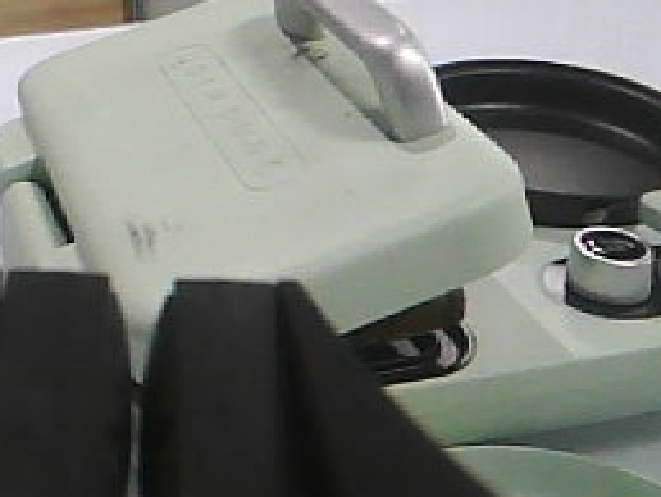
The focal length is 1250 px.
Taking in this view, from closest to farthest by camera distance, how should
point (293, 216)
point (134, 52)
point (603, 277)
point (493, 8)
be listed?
1. point (293, 216)
2. point (603, 277)
3. point (134, 52)
4. point (493, 8)

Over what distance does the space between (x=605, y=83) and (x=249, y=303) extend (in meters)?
0.638

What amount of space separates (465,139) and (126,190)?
0.138m

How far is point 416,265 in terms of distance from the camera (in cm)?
47.0

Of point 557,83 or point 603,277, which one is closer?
point 603,277

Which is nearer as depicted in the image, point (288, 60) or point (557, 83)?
point (288, 60)

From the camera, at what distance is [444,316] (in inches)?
20.33

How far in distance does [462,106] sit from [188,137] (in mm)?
230

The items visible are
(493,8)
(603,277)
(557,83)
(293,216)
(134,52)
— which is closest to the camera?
(293,216)

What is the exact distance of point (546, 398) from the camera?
0.524 m

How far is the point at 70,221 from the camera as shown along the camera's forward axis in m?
0.523

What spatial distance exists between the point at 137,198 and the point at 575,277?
18.6 centimetres

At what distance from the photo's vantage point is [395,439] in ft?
0.295

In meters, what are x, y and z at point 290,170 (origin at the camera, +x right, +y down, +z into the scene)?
(-0.015, -0.031, 0.505)

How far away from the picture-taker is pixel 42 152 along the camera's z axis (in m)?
0.571

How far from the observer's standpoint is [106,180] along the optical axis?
0.526 metres

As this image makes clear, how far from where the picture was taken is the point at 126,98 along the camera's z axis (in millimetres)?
579

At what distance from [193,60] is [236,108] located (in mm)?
58

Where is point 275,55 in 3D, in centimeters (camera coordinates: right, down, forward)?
(-2.5, -9.0, 58.4)

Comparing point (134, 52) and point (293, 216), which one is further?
point (134, 52)

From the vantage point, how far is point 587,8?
1.064 meters

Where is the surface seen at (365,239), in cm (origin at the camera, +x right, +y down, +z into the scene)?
(1.2, -0.3, 46.6)

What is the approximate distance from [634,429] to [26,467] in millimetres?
520
